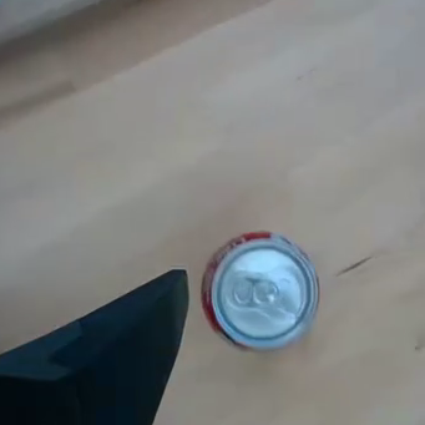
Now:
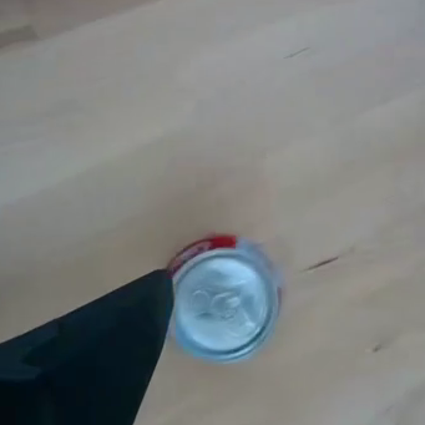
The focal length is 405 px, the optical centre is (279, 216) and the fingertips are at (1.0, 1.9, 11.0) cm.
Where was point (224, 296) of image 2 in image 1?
[263, 285]
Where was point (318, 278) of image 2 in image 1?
[353, 279]
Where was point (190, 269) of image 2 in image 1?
[230, 262]
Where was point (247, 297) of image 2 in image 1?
[285, 284]
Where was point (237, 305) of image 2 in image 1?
[276, 293]
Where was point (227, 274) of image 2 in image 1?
[265, 263]
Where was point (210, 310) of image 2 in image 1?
[250, 299]
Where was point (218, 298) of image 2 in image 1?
[258, 287]
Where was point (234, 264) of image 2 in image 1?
[271, 253]
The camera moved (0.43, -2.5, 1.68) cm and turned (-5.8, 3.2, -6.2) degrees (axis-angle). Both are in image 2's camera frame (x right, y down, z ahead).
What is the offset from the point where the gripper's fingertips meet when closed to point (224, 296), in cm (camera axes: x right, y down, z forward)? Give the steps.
In image 1: (263, 285)
Lens distortion: small
Corrected for the turn = (263, 285) rotated by (5.8, -3.2, 6.2) degrees = (236, 240)
Disparity in y = 240 - 296 = -56 px
Pixels from centre = 240 - 216 = 24 px
Depth = (focal length · move down - pixels from centre · move ahead) / disparity = (405 · (-2.5) - 24 · 1.68) / (-56) = (-1012.5 - 40.32) / (-56) = -1052.82 / (-56) = 18.8 cm
Right of the camera = (x - centre x) · depth / focal length = (224 - 279) · 18.8 / 405 = -2.6 cm
Down from the camera = (y - centre y) · depth / focal length = (296 - 216) · 18.8 / 405 = 3.7 cm
Offset = (right, down, depth) - fingertips = (-2.6, 3.7, 18.8) - (1.0, 1.9, 11.0) = (-3.6, 1.8, 7.8) cm
Between the fingers? no
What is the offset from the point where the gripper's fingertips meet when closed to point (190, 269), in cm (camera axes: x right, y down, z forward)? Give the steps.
In image 1: (230, 262)
Lens distortion: small
Corrected for the turn = (230, 262) rotated by (5.8, -3.2, 6.2) degrees = (205, 214)
Disparity in y = 214 - 269 = -55 px
Pixels from centre = 214 - 216 = -2 px
Depth = (focal length · move down - pixels from centre · move ahead) / disparity = (405 · (-2.5) - (-2) · 1.68) / (-55) = (-1012.5 - (-3.36)) / (-55) = -1009.14 / (-55) = 18.3 cm
Right of the camera = (x - centre x) · depth / focal length = (190 - 279) · 18.3 / 405 = -4.0 cm
Down from the camera = (y - centre y) · depth / focal length = (269 - 216) · 18.3 / 405 = 2.4 cm
Offset = (right, down, depth) - fingertips = (-4.0, 2.4, 18.3) - (1.0, 1.9, 11.0) = (-5.0, 0.5, 7.3) cm
Between the fingers? no
